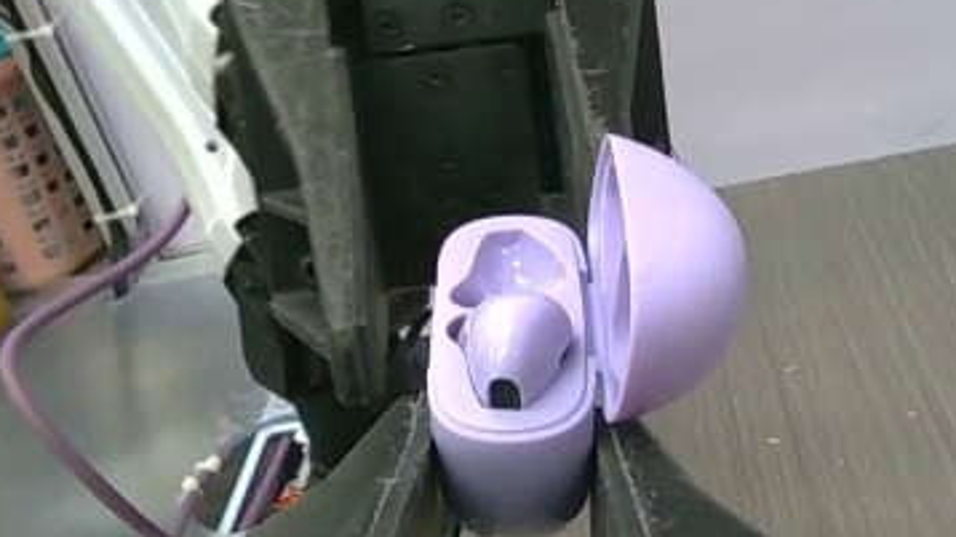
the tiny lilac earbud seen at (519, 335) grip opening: 1.4 centimetres
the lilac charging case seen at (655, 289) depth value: 12.3 centimetres
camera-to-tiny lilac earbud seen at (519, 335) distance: 12.6 centimetres
